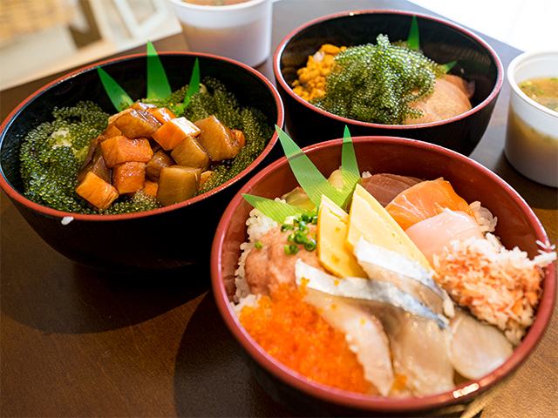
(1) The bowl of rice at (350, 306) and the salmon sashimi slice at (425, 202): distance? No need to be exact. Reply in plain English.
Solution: The distance is about 80 mm.
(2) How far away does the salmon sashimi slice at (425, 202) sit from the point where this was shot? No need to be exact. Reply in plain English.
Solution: It's 308 mm away.
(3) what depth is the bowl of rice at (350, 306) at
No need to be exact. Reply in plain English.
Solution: It's roughly 264 mm from the lens.
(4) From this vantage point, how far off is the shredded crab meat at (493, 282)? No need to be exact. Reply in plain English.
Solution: Roughly 261 mm from the viewpoint.
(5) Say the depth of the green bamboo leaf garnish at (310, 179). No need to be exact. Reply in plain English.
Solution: That's 318 mm.
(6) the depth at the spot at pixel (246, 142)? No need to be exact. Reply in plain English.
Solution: The depth is 369 mm.
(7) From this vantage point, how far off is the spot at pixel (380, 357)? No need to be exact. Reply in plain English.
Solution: I'd say 253 mm.
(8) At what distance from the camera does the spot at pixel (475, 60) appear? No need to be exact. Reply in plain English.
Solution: About 422 mm from the camera.
